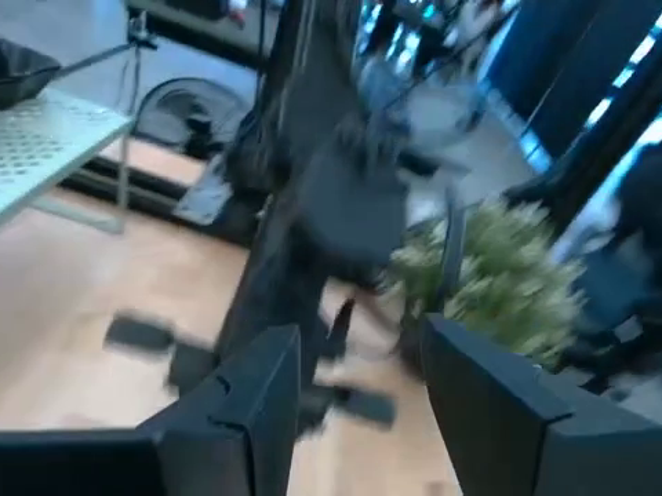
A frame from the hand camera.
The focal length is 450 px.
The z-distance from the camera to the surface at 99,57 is 295.5 cm.
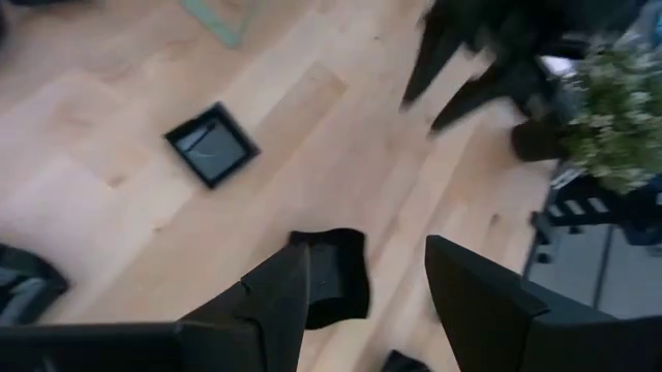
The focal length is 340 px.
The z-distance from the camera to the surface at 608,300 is 219.7 cm.
